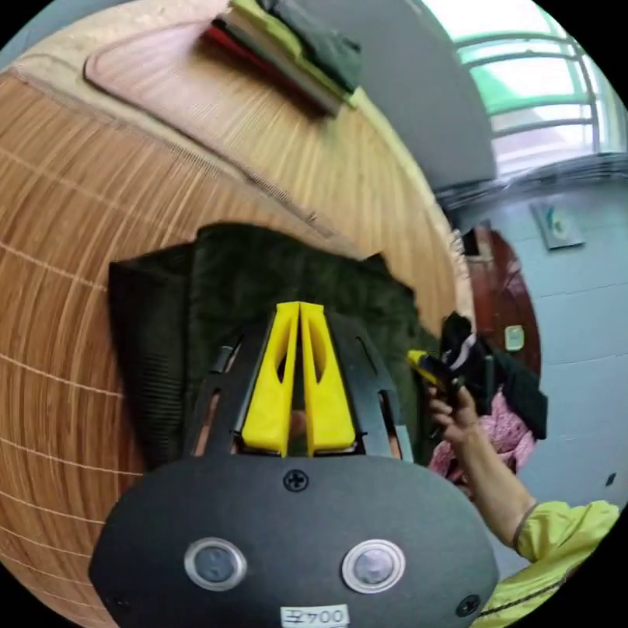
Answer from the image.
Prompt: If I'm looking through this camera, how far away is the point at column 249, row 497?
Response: 4 cm

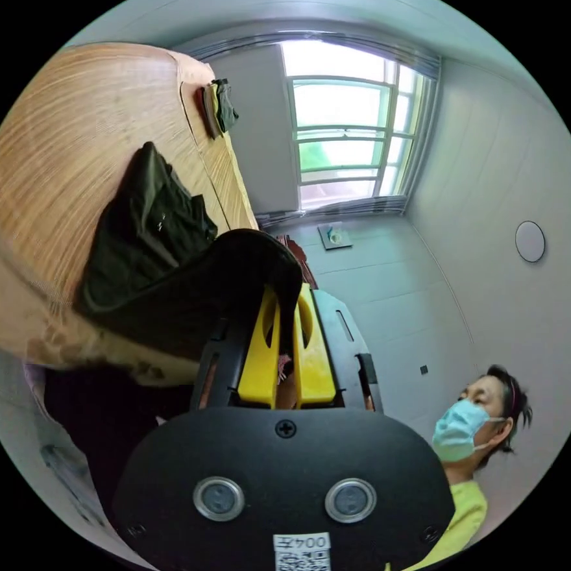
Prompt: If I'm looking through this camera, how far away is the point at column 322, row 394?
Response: 6 cm

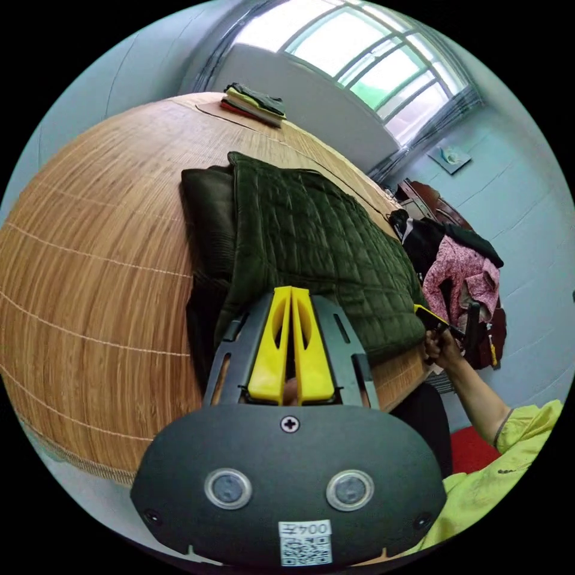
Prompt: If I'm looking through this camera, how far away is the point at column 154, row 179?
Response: 13 cm

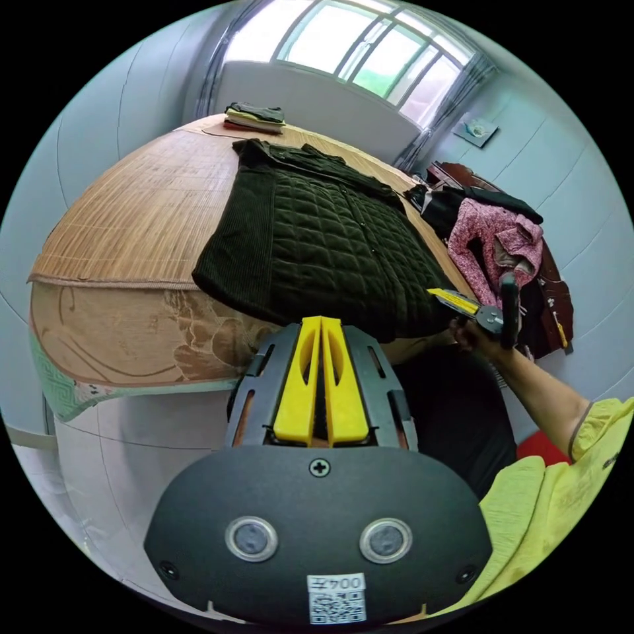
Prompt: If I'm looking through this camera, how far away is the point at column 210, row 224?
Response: 21 cm

